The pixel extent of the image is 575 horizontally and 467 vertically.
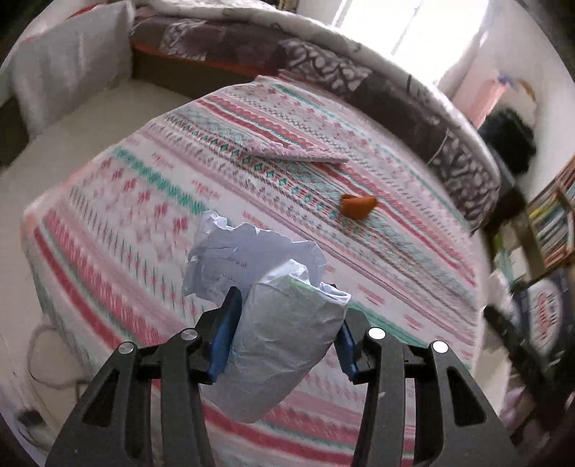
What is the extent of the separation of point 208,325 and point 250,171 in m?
0.206

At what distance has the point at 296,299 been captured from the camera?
0.083 metres

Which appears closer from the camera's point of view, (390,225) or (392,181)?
(390,225)

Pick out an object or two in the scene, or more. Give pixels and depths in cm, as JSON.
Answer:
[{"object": "patterned bedspread", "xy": [144, 187], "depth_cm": 20.2}, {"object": "orange scrap", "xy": [358, 206], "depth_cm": 25.5}]

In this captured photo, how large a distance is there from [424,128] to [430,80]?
2090 mm

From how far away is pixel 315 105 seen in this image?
0.367m

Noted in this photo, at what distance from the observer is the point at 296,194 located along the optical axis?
0.258 m

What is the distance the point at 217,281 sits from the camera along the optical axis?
0.379ft

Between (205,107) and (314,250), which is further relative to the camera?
(205,107)

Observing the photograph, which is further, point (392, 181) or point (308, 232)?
point (392, 181)

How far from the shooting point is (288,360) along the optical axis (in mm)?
81

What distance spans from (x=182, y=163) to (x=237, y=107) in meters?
0.161

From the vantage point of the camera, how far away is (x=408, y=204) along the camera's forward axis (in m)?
0.318

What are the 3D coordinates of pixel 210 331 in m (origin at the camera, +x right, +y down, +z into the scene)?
(-0.028, 0.037, 0.078)

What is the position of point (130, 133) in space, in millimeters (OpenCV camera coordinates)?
(-562, -388, 605)

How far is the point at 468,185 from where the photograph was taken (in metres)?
0.434

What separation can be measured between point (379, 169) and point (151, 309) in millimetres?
371

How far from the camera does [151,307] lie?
6.05 inches
